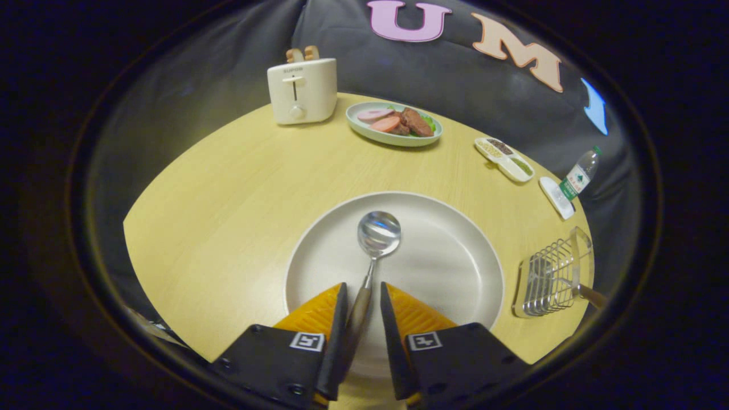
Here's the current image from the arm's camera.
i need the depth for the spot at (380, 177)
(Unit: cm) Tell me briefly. The depth of the spot at (380, 177) is 27.1 cm.
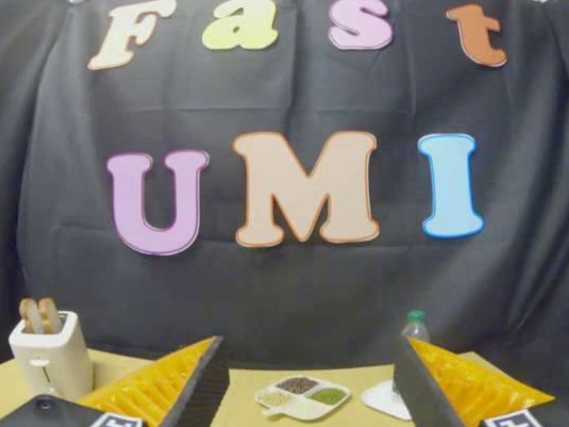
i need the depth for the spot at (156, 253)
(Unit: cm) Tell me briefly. The depth of the spot at (156, 253) is 91.3 cm.
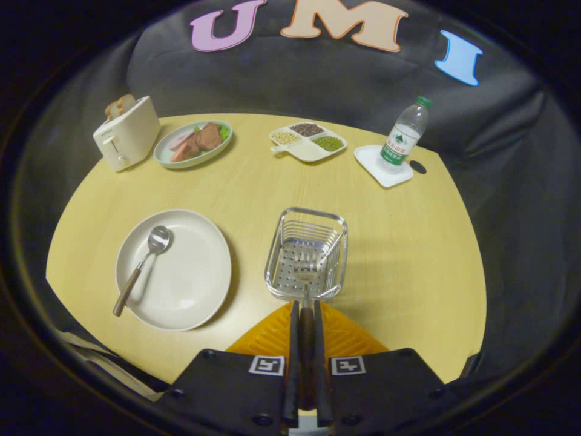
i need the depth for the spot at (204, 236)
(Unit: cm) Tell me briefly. The depth of the spot at (204, 236) is 29.9 cm.
